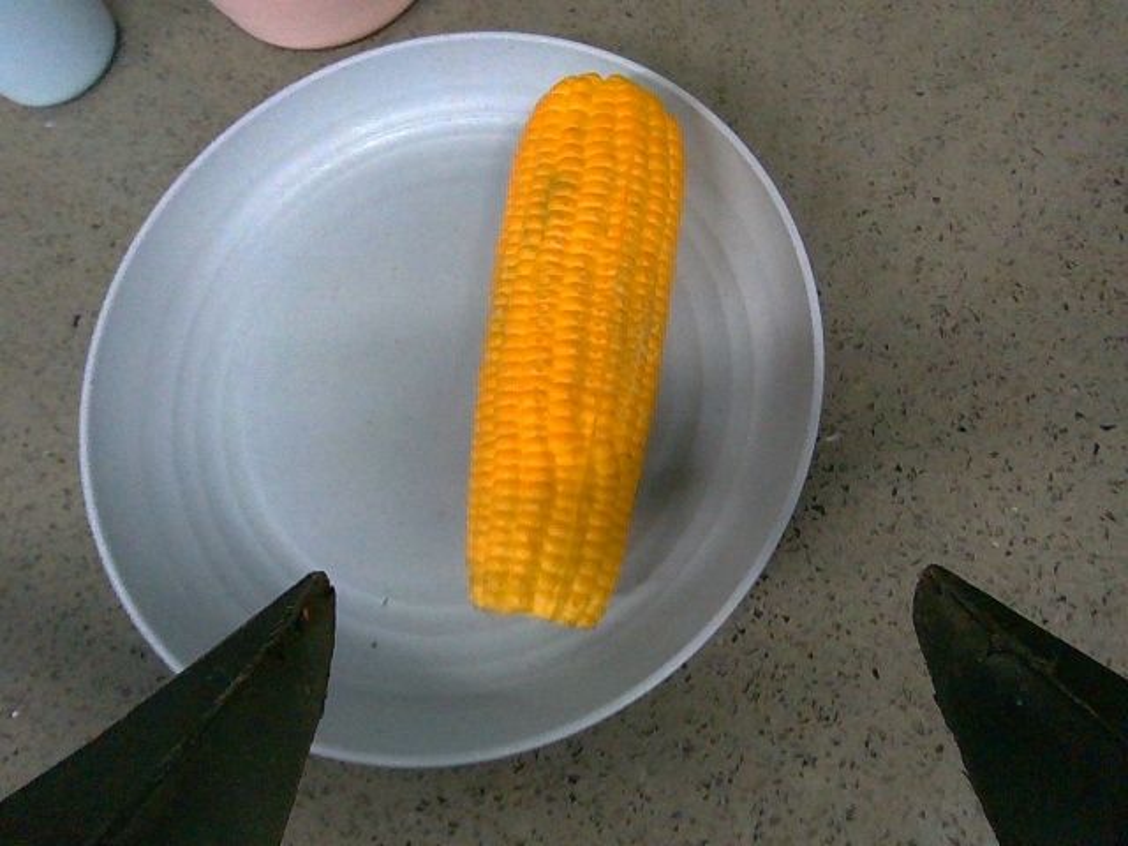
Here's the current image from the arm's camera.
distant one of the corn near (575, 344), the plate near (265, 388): plate
